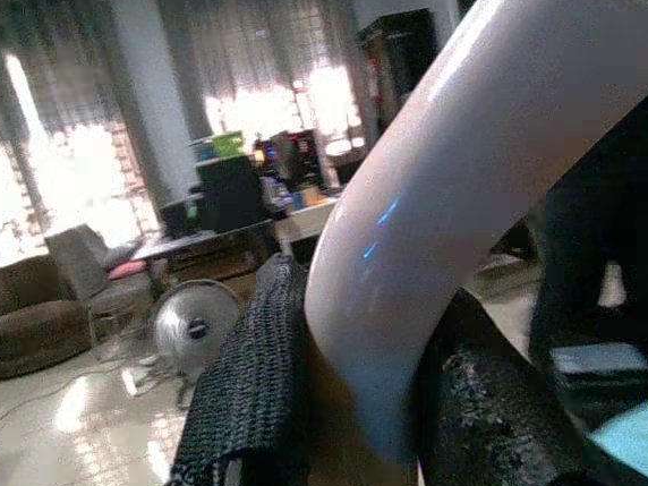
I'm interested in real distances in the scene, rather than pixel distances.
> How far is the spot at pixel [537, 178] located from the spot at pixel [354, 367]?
3.7 cm
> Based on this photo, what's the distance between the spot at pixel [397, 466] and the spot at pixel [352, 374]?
2.0 cm
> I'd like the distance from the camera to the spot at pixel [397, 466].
7.5 cm
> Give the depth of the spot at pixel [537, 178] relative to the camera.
6.4 cm
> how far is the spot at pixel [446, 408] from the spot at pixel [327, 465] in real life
2.3 cm
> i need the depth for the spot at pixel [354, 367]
6.8 cm
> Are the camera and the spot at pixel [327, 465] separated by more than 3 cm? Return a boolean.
true
